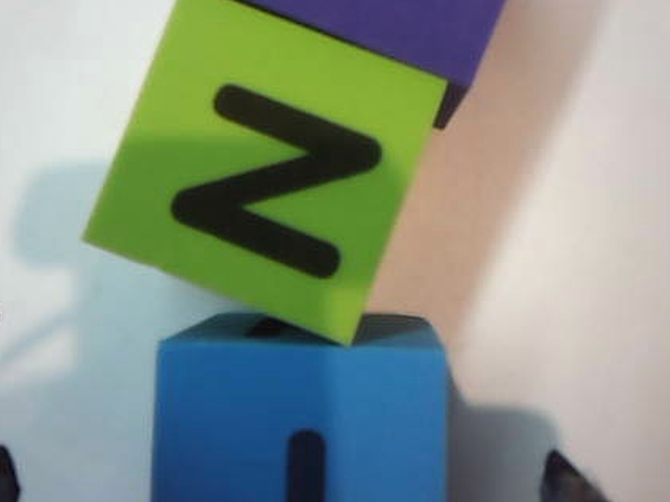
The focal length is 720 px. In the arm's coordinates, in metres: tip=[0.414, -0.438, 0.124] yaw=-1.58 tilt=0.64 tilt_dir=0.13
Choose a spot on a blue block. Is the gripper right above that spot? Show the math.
Blue block: pixel (301, 447)
Going straight down, the gripper lands at: (304, 434)
Gap right in the image ≈ 0.000 m
Gap up in the image ≈ -0.002 m
Image right, in the arm's axes = (cos(yaw), sin(yaw)) = (cos(-1.58), sin(-1.58)) = (-0.009, -1.000)
Image up, in the arm's axes = (-sin(yaw), cos(yaw)) = (1.000, -0.009)
Move = gap right × image right + gap up × image up = 0.000 × (-0.009, -1.000) + (-0.002) × (1.000, -0.009) = (-0.002, 0.000) m
New position = tip + move = (0.414, -0.438) + (-0.002, 0.000) = (0.412, -0.438) m
Length of the move = √((-0.002)² + 0.000²) = 0.002 m
Lined up (within 0.02 m)? 0.002 < 0.02, so yes
